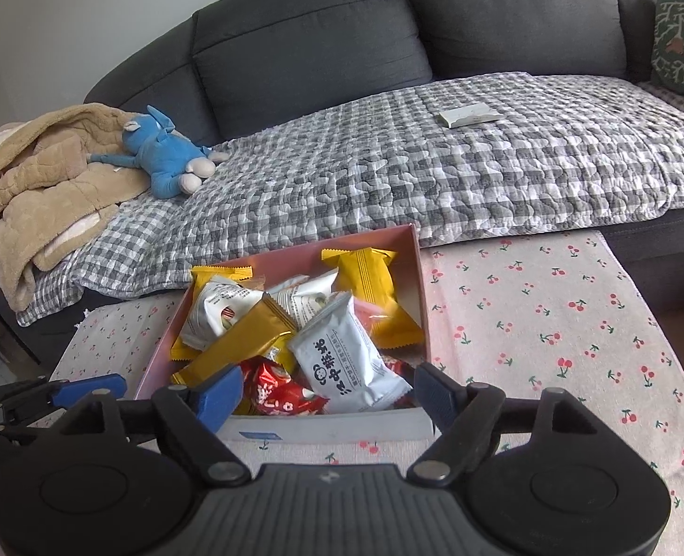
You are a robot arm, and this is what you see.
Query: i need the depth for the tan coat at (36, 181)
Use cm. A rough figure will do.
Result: around 63cm
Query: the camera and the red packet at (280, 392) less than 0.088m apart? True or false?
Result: false
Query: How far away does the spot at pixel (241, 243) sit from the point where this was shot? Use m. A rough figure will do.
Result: around 0.43m
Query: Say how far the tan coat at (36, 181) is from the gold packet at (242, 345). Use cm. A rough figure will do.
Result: around 88cm
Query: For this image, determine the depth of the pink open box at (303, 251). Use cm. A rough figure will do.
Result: around 37cm
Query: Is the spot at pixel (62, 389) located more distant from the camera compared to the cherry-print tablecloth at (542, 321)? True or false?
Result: false
